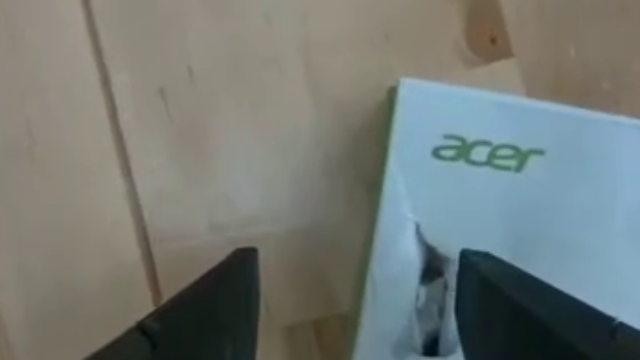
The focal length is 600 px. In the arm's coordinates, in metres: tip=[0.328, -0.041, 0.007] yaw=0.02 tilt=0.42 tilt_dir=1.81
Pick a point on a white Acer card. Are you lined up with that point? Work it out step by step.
White Acer card: at (635, 208)
Going straight down, the gripper lands at: (368, 275)
Gap right in the picture ≈ 0.049 m
Gap up in the picture ≈ 0.013 m
Picture right, in the arm's axes = (cos(yaw), sin(yaw)) = (cos(0.02), sin(0.02)) = (1.000, 0.020)
Picture up, in the arm's axes = (-sin(yaw), cos(yaw)) = (-0.020, 1.000)
Move = gap right × picture right + gap up × picture up = 0.049 × (1.000, 0.020) + 0.013 × (-0.020, 1.000) = (0.049, 0.014) m
Goal = tip + move = (0.328, -0.041) + (0.049, 0.014) = (0.377, -0.027) m
Length of the move = √(0.049² + 0.014²) = 0.051 m
Lined up (within 0.02 m)? 0.051 ≥ 0.02, so no
